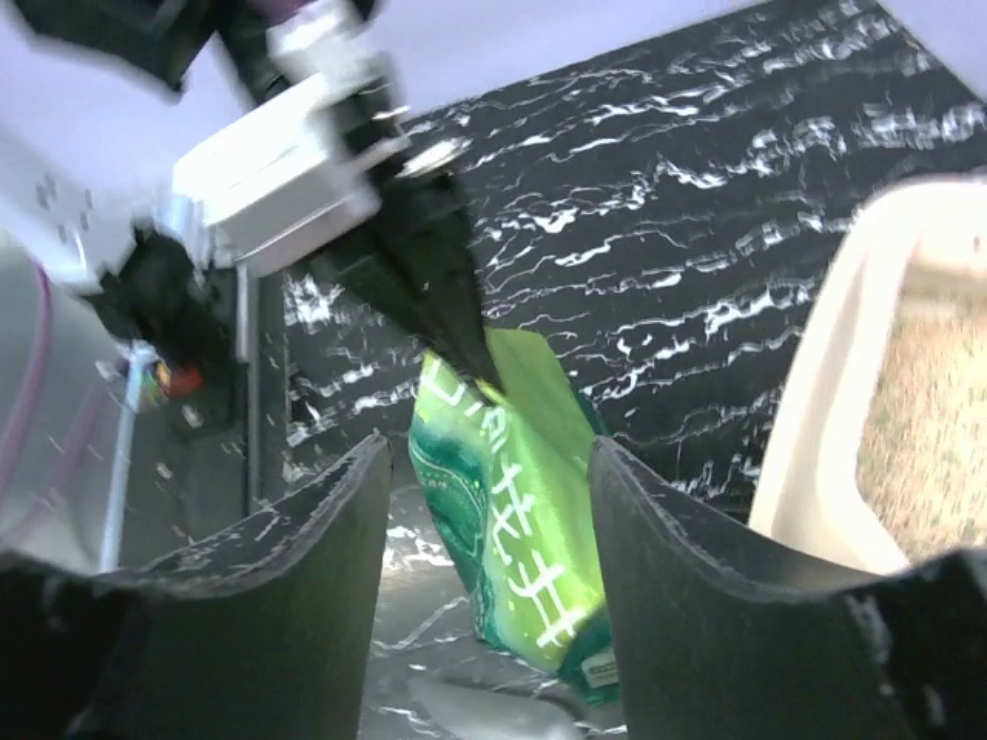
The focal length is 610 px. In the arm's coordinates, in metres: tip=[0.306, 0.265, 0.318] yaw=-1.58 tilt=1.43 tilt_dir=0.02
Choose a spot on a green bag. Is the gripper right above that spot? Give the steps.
Green bag: at (498, 463)
Spot straight below the gripper: (549, 574)
Offset right in the picture ≈ -0.022 m
Offset up in the picture ≈ 0.054 m
Picture right, in the arm's axes = (cos(yaw), sin(yaw)) = (cos(-1.58), sin(-1.58)) = (-0.009, -1.000)
Picture up, in the arm's axes = (-sin(yaw), cos(yaw)) = (1.000, -0.009)
Move = offset right × picture right + offset up × picture up = -0.022 × (-0.009, -1.000) + 0.054 × (1.000, -0.009) = (0.054, 0.022) m
New position = tip + move = (0.306, 0.265) + (0.054, 0.022) = (0.360, 0.287) m
Distance to move = √(0.054² + 0.022²) = 0.058 m
Lined up (within 0.02 m)? 0.058 ≥ 0.02, so no
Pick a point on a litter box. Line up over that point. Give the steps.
Litter box: at (922, 273)
Spot straight below the gripper: (549, 574)
Offset right in the picture ≈ 0.259 m
Offset up in the picture ≈ 0.218 m
Picture right, in the arm's axes = (cos(yaw), sin(yaw)) = (cos(-1.58), sin(-1.58)) = (-0.009, -1.000)
Picture up, in the arm's axes = (-sin(yaw), cos(yaw)) = (1.000, -0.009)
Move = offset right × picture right + offset up × picture up = 0.259 × (-0.009, -1.000) + 0.218 × (1.000, -0.009) = (0.216, -0.261) m
New position = tip + move = (0.306, 0.265) + (0.216, -0.261) = (0.522, 0.004) m
Distance to move = √(0.216² + (-0.261)²) = 0.339 m
Lined up to begin with (within 0.02 m)? 0.339 ≥ 0.02, so no
